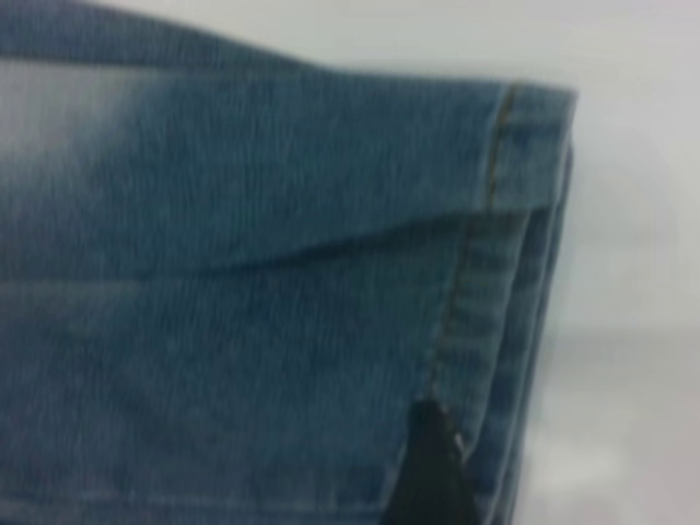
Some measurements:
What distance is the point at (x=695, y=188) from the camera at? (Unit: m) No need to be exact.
0.21 m.
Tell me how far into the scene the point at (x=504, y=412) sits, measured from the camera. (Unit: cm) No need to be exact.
20 cm.
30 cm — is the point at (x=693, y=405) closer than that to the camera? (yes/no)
Yes.
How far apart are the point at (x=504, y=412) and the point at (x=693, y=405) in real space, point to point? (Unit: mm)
53 mm.
